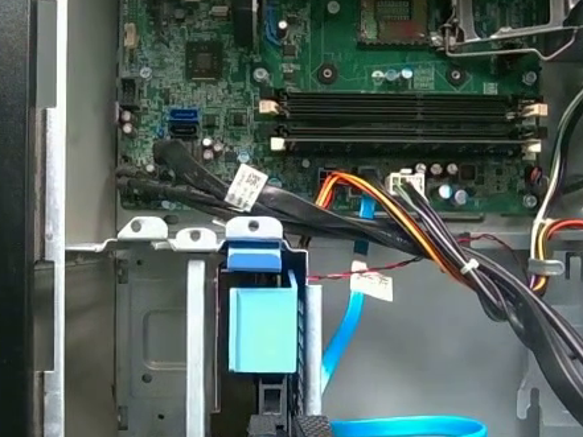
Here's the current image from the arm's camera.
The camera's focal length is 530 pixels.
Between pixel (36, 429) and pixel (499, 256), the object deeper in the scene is pixel (499, 256).
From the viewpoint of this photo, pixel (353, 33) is thirty-one centimetres away.
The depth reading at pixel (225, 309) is sixteen centimetres.
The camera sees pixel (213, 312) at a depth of sixteen centimetres.
